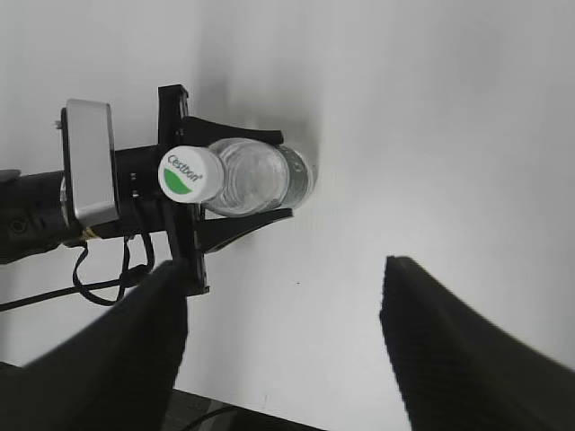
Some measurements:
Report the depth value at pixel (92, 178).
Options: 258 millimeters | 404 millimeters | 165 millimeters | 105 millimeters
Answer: 258 millimeters
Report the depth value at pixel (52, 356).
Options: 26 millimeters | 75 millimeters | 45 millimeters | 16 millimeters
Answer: 75 millimeters
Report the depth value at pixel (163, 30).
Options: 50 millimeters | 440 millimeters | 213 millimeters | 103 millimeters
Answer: 440 millimeters
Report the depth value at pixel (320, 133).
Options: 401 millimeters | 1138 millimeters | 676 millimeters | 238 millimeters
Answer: 401 millimeters
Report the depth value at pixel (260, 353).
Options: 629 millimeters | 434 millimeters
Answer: 434 millimeters
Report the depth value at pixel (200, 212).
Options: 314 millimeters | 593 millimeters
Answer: 314 millimeters
